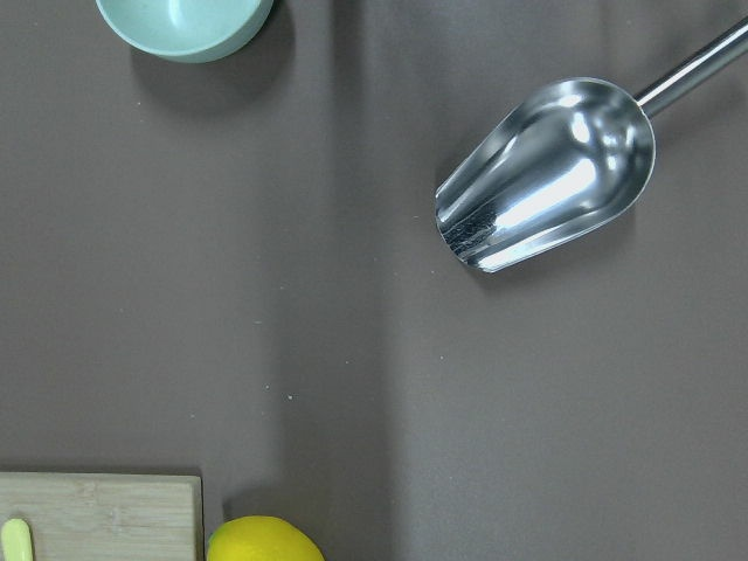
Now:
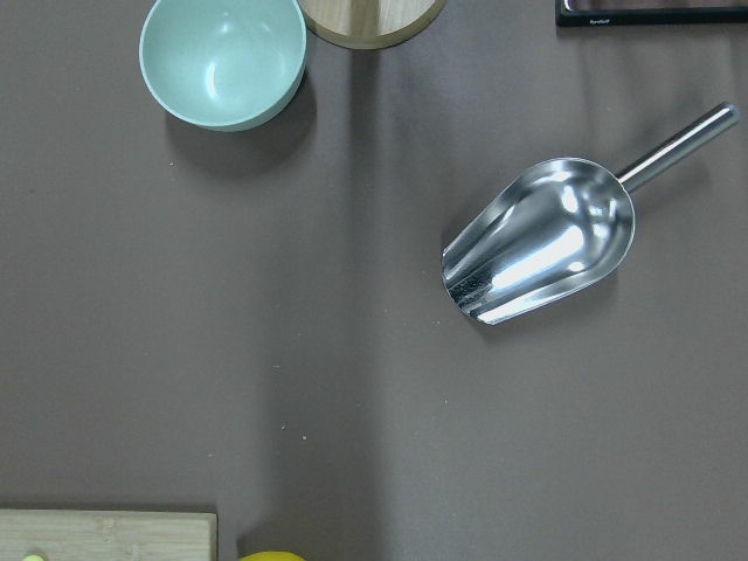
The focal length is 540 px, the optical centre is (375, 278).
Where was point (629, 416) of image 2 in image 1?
[645, 371]
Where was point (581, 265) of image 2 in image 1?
[593, 203]
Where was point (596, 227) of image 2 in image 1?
[611, 159]
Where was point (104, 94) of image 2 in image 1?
[63, 27]
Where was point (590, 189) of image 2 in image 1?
[604, 116]
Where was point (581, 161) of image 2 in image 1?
[594, 82]
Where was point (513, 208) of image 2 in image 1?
[516, 139]
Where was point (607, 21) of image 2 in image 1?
out of view
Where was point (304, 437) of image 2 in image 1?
[290, 397]
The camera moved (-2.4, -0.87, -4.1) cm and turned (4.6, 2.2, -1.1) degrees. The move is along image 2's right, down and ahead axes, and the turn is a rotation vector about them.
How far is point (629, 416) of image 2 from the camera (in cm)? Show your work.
In image 1: (645, 371)
Lens distortion: small
Without the rotation = (645, 371) rotated by (-4.6, -2.2, 1.1) degrees = (622, 419)
Disparity in x = 622 − 629 = -7 px, too small to triangulate
Depth by eye ≈ 41.8 cm
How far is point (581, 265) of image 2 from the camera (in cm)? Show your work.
In image 1: (593, 203)
Lens distortion: small
Without the rotation = (593, 203) rotated by (-4.6, -2.2, 1.1) degrees = (569, 251)
Disparity in y = 251 − 265 = -14 px
Pixels from centre = 251 − 278 = -27 px
Depth = (focal length × move down − pixels from centre × move ahead) ÷ disparity = (540 × (-0.87) − (-27) × (-4.1)) ÷ (-14) = (-469.8 − 110.7) ÷ (-14) = -580.5 ÷ (-14) = 41.5 cm
